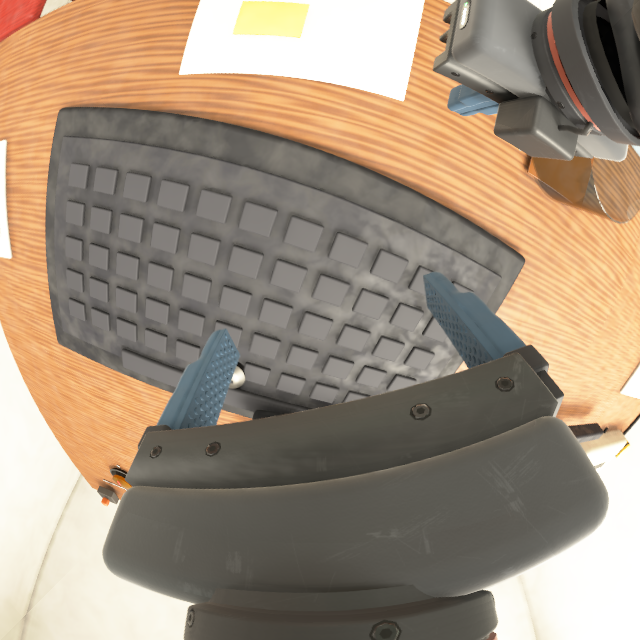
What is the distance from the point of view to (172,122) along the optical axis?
26.6cm

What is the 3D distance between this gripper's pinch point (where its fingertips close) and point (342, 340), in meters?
0.265

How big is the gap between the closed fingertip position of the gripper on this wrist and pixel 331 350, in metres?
0.284

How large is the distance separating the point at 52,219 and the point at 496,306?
763 mm

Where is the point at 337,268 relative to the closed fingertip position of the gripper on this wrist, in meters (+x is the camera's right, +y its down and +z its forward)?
(0.020, -0.066, 0.214)

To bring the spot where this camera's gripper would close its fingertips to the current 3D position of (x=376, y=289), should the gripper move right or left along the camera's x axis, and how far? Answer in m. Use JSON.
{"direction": "right", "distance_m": 0.074}

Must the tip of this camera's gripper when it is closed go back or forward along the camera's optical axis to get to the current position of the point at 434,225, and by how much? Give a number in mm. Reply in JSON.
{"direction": "forward", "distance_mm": 190}

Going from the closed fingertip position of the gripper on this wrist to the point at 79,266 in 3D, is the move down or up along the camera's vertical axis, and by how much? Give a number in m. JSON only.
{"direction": "up", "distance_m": 0.088}

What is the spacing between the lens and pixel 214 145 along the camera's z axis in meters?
0.287

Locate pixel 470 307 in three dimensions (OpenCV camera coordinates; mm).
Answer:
(60, -5, 102)

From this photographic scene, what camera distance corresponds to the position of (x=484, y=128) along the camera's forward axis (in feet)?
0.941

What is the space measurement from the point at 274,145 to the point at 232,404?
1.368ft

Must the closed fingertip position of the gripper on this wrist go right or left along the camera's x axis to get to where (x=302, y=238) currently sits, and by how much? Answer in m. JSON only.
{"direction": "left", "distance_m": 0.024}

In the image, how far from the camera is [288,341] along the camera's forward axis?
0.423 meters

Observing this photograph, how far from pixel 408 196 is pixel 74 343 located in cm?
66.2

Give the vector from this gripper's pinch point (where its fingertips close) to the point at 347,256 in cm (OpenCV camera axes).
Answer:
(3.2, -7.8, 19.8)

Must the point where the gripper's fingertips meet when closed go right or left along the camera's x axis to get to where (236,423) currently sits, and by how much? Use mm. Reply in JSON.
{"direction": "left", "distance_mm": 25}

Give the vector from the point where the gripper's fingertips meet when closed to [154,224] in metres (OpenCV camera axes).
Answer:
(-0.223, -0.126, 0.167)

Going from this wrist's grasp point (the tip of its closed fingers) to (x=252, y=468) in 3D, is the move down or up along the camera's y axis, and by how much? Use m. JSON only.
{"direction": "down", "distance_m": 0.034}

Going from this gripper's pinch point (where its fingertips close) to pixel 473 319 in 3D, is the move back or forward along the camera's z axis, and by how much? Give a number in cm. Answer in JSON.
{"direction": "back", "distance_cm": 5.7}
